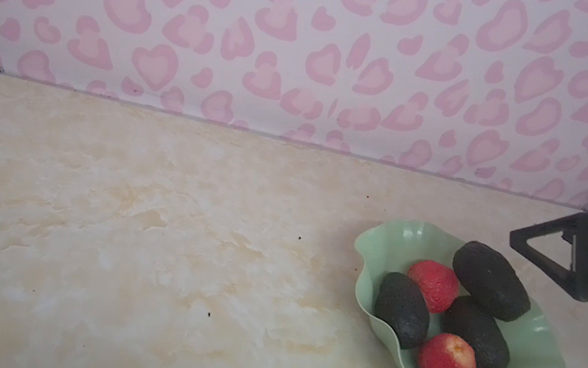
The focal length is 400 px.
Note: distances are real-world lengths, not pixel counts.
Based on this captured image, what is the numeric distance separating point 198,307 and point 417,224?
296mm

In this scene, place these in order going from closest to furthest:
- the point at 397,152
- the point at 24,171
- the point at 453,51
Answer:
the point at 24,171 < the point at 453,51 < the point at 397,152

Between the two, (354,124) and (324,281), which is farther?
(354,124)

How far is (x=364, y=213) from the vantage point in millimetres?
630

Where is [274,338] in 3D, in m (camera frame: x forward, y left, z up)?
(0.421, 0.024, -0.150)

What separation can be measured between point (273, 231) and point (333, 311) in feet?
0.39

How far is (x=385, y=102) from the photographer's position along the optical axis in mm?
720

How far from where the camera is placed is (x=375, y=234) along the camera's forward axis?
1.654 ft

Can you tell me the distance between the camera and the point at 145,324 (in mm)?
371

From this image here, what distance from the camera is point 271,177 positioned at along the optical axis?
1.994ft

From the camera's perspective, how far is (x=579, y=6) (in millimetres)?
671

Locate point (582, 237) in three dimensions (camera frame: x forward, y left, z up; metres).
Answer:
(0.361, -0.219, -0.039)

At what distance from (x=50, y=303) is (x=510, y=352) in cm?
48.9

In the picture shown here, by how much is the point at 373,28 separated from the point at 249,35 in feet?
0.62

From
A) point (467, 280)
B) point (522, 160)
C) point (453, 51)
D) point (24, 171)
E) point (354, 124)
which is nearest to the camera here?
point (24, 171)

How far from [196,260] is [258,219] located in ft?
0.37

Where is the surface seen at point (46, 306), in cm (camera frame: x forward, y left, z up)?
(34.3, 23.2, -10.8)

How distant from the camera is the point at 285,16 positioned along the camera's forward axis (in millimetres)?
602

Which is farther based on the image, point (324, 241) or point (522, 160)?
point (522, 160)

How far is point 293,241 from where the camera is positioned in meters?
0.53

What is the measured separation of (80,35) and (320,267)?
0.47 m

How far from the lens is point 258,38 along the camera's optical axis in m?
0.61

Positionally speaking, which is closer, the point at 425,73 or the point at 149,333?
the point at 149,333
